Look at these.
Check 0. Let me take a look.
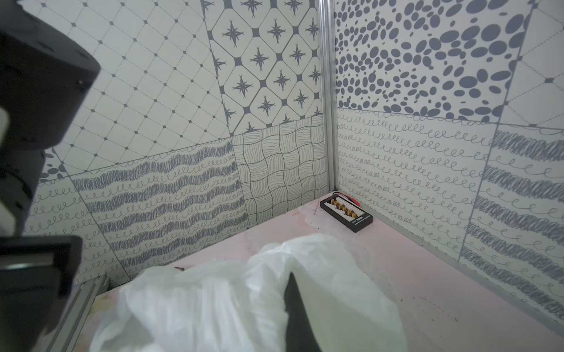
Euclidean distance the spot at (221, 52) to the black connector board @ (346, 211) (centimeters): 51
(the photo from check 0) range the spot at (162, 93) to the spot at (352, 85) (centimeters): 48
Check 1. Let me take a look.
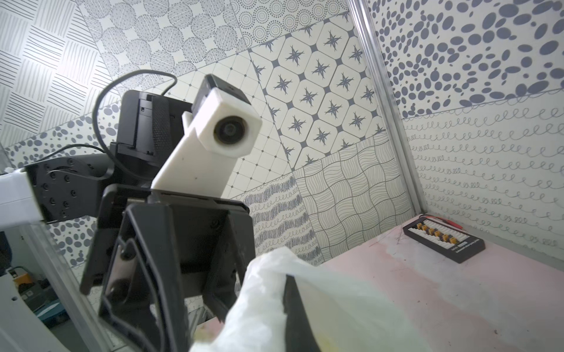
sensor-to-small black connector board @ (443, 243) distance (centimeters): 43
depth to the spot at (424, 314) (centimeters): 33
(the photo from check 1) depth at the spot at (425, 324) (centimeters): 32
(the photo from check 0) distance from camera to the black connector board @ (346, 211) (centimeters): 56
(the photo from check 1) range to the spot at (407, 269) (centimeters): 43
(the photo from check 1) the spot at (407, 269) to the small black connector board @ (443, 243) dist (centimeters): 9
